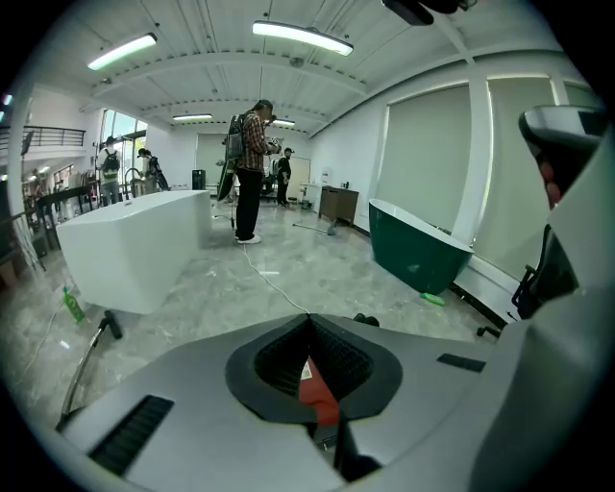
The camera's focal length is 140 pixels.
<question>Distance from camera: which is greater, point (358, 135) or the green tub?</question>
<answer>Point (358, 135).</answer>
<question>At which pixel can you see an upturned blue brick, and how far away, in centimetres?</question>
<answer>Not visible.</answer>
<question>Which is farther from the spot the photo was taken from, point (405, 130) or point (327, 166)?</question>
<answer>Point (327, 166).</answer>
